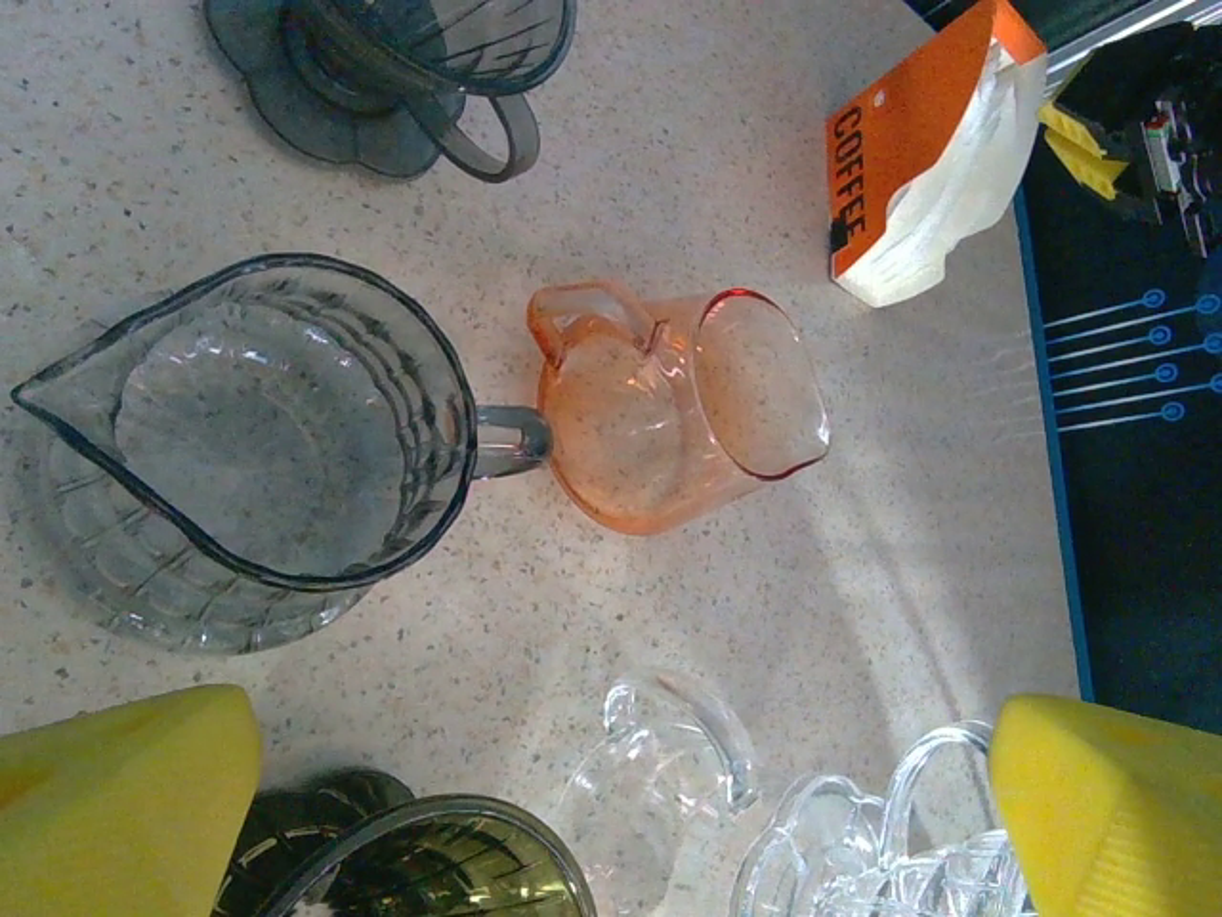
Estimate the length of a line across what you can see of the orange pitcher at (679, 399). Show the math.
Actual size ~ 8.7 cm
Edges: (658, 300), (704, 513)
Size in the image = sqrt((704 - 658)**2 + (513 - 300)**2) = 218 px
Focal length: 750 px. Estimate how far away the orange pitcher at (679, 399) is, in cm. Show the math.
Depth = focal length * actual size / size in the image = 750 * 8.7 / 218 = 29.9 cm
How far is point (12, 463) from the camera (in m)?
0.202
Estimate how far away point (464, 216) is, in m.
0.312
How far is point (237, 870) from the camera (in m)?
0.214
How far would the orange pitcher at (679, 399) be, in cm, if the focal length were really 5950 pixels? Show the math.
Depth = focal length * actual size / size in the image = 5950 * 8.7 / 218 = 237.5 cm
